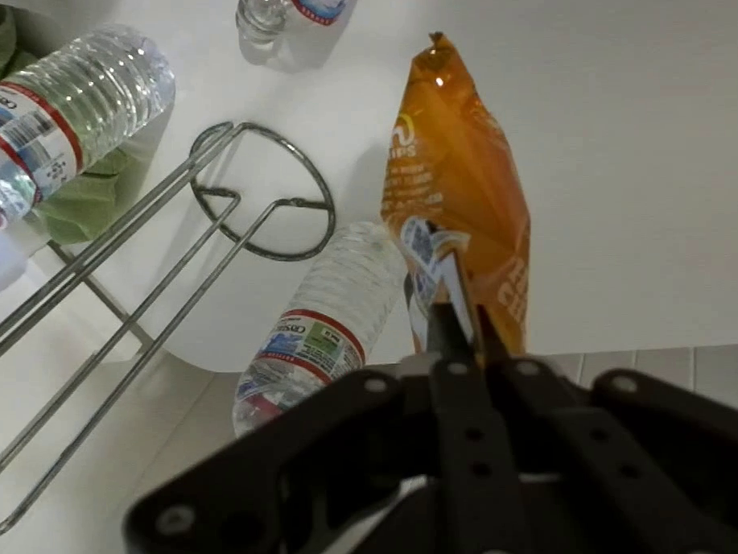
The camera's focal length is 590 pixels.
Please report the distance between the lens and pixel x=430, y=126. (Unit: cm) 17.0 centimetres from the camera.
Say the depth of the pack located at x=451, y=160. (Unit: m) About 0.166 metres.
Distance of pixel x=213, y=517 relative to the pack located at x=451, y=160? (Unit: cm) Looks like 11.5 centimetres.
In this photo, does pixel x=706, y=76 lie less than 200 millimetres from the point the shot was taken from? nope
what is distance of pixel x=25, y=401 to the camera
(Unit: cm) Looks like 63.1 centimetres.
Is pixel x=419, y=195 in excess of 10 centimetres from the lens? yep
